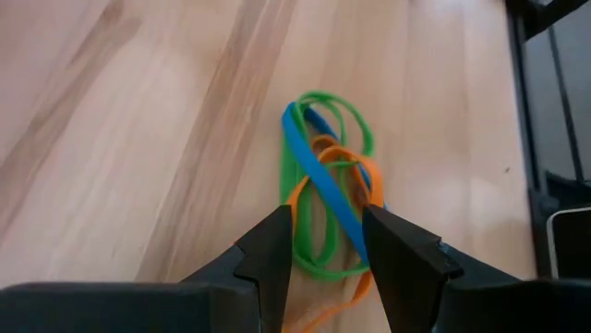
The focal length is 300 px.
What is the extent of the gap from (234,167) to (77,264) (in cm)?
5.7

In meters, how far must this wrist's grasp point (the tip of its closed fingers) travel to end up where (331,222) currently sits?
0.012

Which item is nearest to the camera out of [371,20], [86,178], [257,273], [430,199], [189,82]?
[257,273]

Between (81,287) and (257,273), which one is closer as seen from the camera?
(81,287)

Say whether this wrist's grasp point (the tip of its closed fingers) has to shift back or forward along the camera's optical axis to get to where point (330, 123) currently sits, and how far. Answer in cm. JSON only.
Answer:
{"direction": "forward", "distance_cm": 2.9}

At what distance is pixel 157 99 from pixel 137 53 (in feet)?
0.069

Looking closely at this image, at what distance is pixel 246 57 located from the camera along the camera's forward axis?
133 millimetres

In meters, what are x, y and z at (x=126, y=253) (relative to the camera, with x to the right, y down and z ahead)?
(-0.054, 0.027, 0.094)

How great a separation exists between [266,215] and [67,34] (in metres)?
0.099

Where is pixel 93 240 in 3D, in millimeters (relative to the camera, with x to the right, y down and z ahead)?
(-63, 22, 92)

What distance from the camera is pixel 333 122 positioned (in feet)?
0.457

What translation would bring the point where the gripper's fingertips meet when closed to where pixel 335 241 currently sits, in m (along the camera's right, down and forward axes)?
(0.005, 0.009, 0.008)

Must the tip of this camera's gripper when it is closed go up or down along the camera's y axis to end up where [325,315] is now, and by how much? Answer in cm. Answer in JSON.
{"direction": "down", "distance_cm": 3.5}

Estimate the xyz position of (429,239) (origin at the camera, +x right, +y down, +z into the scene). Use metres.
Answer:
(0.034, 0.018, 0.076)

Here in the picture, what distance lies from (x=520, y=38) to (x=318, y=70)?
0.631 feet

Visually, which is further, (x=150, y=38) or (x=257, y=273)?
(x=150, y=38)

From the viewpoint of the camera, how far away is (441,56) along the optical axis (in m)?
0.186

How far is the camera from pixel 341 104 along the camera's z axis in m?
0.143

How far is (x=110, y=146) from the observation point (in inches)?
4.01

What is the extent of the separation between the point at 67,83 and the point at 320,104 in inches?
3.86

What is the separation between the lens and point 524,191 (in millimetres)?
173

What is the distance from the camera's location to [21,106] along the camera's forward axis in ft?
0.315

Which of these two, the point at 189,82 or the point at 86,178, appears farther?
the point at 189,82

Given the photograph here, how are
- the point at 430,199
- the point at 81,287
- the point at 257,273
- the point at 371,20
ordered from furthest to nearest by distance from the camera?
1. the point at 371,20
2. the point at 430,199
3. the point at 257,273
4. the point at 81,287

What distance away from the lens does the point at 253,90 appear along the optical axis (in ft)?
0.424

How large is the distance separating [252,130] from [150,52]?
0.051 m

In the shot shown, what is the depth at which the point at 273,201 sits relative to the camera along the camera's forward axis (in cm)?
11.7
